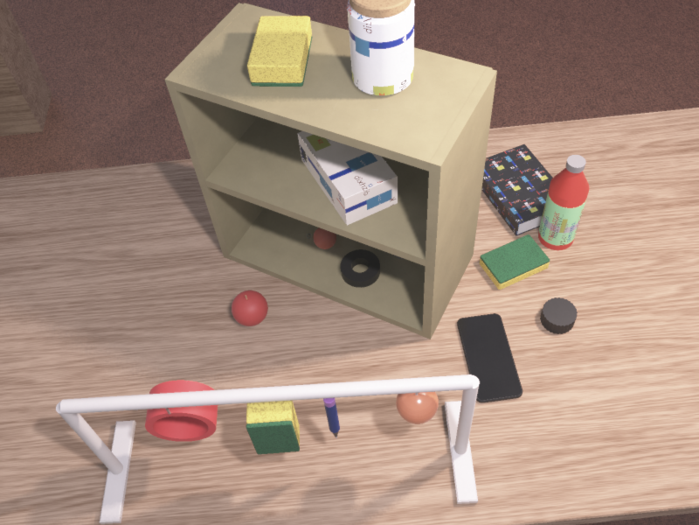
Which is further off, the book at column 516, row 187 or the box at column 349, row 177?
the book

Which is further off, point column 554, row 238 or point column 337, row 114?
point column 554, row 238

Which is further off, point column 197, row 90 or point column 77, row 330?
point column 77, row 330

Please tell me the depth of point column 448, row 408 as seen from the camera.
113.7 centimeters

Depth of point column 446, row 464 from the viewer?
109.5 centimeters

what's the real distance the book at column 516, row 187 to the box at column 349, row 177
43.4 centimeters

How far is point column 77, row 330 from point column 197, row 90?
52.9 centimeters

I need the actual distance from point column 554, row 238 to point column 337, row 114, not the on-screen one.
53.7 centimeters

